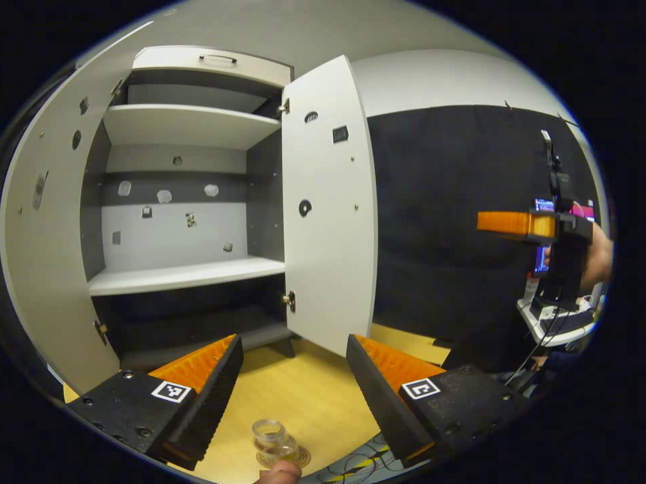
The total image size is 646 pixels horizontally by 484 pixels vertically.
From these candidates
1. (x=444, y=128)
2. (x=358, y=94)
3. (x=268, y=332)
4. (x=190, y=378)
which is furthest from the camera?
(x=444, y=128)

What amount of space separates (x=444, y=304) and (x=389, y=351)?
1.318m

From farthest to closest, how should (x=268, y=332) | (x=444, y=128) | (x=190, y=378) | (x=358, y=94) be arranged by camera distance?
(x=444, y=128) > (x=268, y=332) > (x=358, y=94) > (x=190, y=378)

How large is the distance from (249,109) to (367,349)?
84.3cm

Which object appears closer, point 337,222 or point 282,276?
point 337,222

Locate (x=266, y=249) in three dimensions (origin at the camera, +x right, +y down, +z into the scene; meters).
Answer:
(-0.161, 0.023, 0.597)

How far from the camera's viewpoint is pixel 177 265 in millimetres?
536

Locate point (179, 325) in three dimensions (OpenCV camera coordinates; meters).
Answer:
(-0.389, 0.265, 0.456)

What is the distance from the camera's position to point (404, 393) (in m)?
0.067

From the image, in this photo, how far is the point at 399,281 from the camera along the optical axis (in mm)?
1160

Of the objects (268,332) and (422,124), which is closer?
(268,332)

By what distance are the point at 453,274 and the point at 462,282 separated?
3.42 inches

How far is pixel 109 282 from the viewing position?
0.261 metres

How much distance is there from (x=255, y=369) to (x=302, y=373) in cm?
13.1

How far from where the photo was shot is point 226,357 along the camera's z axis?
10.3 centimetres

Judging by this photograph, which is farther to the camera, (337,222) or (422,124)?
(422,124)

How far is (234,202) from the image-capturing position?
656mm

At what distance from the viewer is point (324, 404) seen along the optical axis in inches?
13.80

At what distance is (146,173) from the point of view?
0.441 m

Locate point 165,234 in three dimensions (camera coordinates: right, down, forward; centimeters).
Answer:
(-45.5, -2.6, 50.7)

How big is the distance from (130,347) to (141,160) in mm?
594

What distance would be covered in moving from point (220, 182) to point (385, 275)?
925 mm

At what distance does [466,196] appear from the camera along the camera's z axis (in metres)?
1.020
